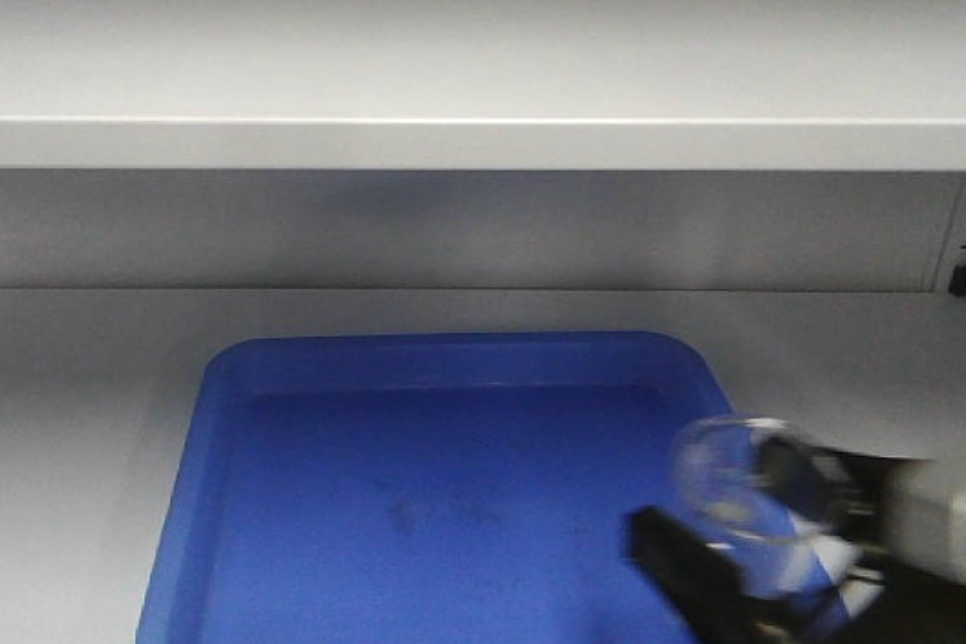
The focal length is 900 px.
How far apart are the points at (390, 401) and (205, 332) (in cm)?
16.7
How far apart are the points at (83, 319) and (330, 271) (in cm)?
19.8
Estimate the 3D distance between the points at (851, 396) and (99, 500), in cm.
49.6
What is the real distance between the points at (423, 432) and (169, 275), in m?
0.28
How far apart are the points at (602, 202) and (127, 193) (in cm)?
38.0
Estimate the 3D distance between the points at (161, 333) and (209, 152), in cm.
40.5
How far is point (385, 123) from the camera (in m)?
0.31
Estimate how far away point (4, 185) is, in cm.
72.0
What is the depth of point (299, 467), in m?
0.55
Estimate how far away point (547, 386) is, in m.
0.62
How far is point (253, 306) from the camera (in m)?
0.72
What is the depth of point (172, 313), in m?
0.71
